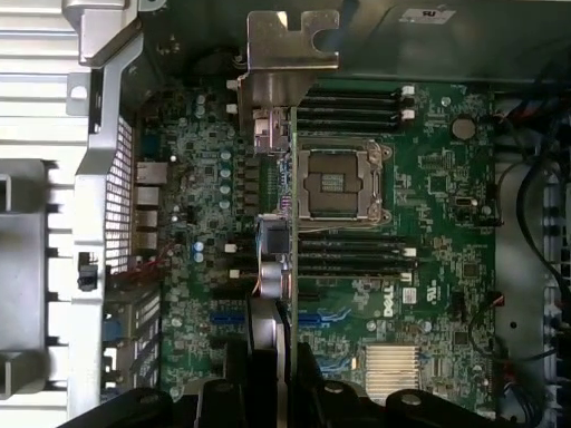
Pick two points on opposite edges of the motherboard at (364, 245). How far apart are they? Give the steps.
True size ~ 29.3 cm
Endpoints: (150, 240), (493, 248)
Apparent size = sqrt((493 - 150)**2 + (248 - 240)**2) = 343 px
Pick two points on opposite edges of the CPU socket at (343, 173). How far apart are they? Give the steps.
True size ~ 6.7 cm
Endpoints: (343, 219), (344, 140)
Apparent size = sqrt((344 - 343)**2 + (219 - 140)**2) = 79 px
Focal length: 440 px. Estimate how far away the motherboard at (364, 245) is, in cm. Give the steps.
Depth = focal length * true size / apparent size = 440 * 29.3 / 343 = 37.6 cm
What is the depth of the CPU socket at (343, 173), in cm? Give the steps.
Depth = focal length * true size / apparent size = 440 * 6.7 / 79 = 37.3 cm
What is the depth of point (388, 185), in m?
0.377
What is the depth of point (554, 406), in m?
0.371
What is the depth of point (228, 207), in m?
0.367
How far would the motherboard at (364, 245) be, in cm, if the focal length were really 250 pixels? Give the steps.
Depth = focal length * true size / apparent size = 250 * 29.3 / 343 = 21.4 cm
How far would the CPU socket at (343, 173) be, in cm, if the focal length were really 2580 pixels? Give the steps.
Depth = focal length * true size / apparent size = 2580 * 6.7 / 79 = 218.8 cm
